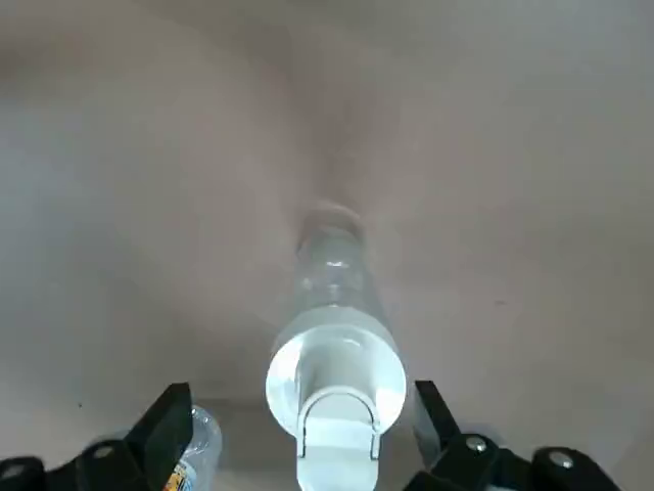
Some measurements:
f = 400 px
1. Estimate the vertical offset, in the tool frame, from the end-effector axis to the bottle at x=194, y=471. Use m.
Down by 0.192m
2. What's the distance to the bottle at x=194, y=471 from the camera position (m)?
0.387m
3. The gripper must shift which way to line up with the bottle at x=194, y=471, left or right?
Left
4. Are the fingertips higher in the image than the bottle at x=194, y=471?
Yes
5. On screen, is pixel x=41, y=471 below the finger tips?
Yes
